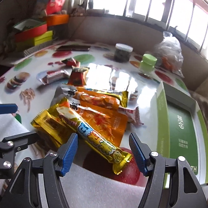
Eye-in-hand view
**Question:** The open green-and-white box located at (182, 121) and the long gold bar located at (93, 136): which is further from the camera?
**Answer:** open green-and-white box

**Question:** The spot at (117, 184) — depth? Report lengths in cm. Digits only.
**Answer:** 9.4

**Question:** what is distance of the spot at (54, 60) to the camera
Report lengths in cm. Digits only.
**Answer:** 30.4

